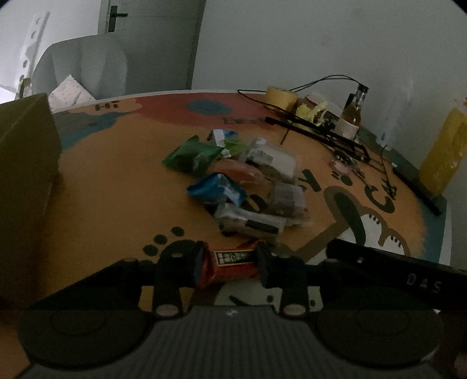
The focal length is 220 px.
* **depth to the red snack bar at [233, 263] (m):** 0.13
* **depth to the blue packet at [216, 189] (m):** 0.20
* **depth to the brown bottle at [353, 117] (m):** 0.41
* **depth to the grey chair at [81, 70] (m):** 0.69
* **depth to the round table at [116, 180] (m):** 0.22
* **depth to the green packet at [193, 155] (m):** 0.23
